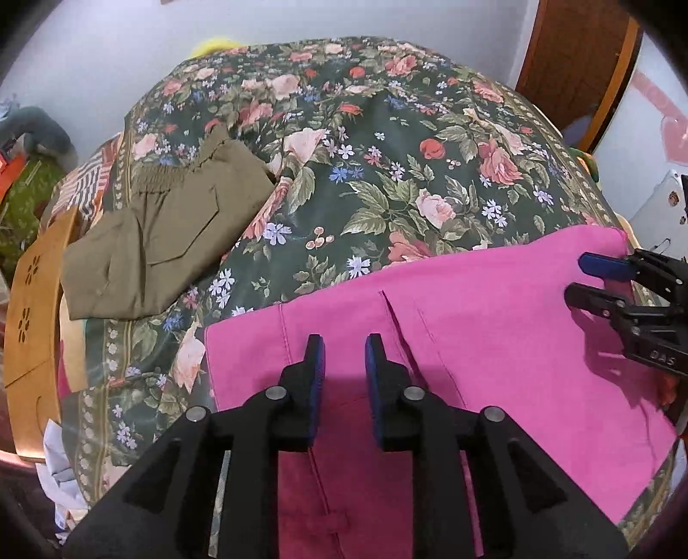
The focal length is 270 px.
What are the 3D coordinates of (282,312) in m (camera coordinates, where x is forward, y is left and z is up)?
(0.129, 0.032, -0.018)

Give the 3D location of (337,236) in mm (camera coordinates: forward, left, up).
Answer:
(165, 5, 26)

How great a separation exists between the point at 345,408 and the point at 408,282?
0.07 meters

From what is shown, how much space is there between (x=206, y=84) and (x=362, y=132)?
0.35m

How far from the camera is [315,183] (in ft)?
0.59

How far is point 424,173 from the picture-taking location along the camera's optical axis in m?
0.21

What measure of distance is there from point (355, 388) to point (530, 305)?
112mm

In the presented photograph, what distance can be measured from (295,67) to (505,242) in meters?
0.45

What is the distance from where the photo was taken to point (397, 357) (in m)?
0.11

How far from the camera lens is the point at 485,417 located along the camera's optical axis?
65mm

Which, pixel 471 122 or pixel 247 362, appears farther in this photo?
pixel 471 122

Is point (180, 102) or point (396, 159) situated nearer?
point (396, 159)

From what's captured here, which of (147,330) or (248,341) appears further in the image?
(147,330)

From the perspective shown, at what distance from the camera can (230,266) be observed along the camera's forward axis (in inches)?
7.06

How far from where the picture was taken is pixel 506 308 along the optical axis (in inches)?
5.01

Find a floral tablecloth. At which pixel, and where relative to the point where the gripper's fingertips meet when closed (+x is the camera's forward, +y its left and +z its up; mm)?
[387, 142], offset (85, -38, 157)

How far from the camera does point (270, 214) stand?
0.598ft

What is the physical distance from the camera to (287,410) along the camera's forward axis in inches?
2.93

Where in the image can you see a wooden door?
(576, 64)
